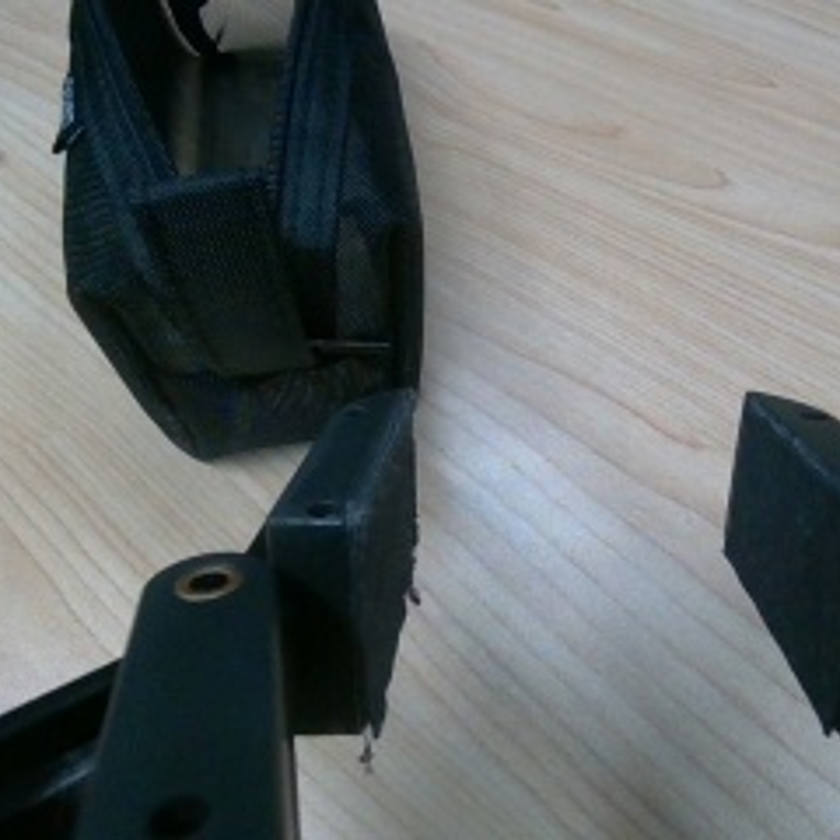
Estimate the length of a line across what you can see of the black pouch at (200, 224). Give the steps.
Real span ~ 6.4 cm
Opposite edges: (63, 234), (419, 210)
Span in pixels = sqrt((419 - 63)**2 + (234 - 210)**2) = 357 px
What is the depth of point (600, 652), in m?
0.150
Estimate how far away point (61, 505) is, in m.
0.172
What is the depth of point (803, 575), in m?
0.084
